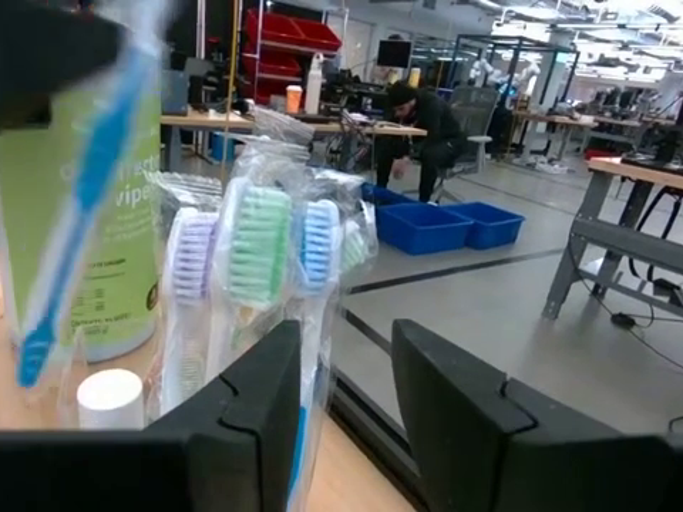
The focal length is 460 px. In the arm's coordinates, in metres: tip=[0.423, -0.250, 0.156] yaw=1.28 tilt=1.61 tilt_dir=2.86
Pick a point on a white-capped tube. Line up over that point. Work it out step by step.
White-capped tube: at (110, 398)
Spot straight below the gripper: below the image
Error right in the image ≈ -0.072 m
Error up in the image ≈ 0.040 m
Image right, in the arm's axes = (cos(yaw), sin(yaw)) = (cos(1.28), sin(1.28)) = (0.287, 0.958)
Image up, in the arm's axes = (-sin(yaw), cos(yaw)) = (-0.958, 0.287)
Move = error right × image right + error up × image up = -0.072 × (0.287, 0.958) + 0.040 × (-0.958, 0.287) = (-0.059, -0.057) m
New position = tip + move = (0.423, -0.250) + (-0.059, -0.057) = (0.364, -0.307) m
Distance to move = √((-0.059)² + (-0.057)²) = 0.082 m
Lined up before the move (within 0.02 m)? 0.082 ≥ 0.02, so no
